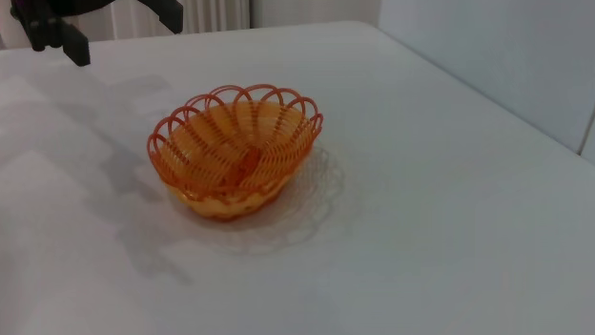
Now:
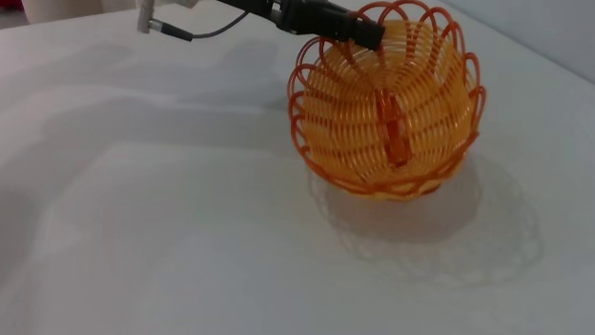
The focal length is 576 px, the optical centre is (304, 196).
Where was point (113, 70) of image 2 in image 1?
[94, 99]
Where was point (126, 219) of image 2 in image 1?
[103, 244]
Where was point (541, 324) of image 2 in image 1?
out of view
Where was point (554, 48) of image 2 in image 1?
[511, 101]
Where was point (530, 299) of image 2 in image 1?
[482, 333]
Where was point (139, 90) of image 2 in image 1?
[119, 119]
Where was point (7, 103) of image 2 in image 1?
out of view
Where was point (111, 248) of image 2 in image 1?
[88, 272]
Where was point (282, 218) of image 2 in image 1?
[255, 249]
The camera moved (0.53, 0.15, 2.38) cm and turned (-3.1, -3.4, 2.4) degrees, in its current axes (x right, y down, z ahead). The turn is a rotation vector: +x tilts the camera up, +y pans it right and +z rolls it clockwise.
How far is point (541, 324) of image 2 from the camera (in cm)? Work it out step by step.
Same point in image 1: out of view, so can't triangulate
Estimated depth ≈ 31.0 cm
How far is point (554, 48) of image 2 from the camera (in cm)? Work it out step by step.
Same point in image 1: (511, 101)
Lens distortion: small
Corrected for the turn = (511, 101) rotated by (3.1, 3.4, -2.4) degrees = (548, 56)
Disparity in y = 56 - 48 = 8 px, too small to triangulate
Estimated depth ≈ 57.8 cm
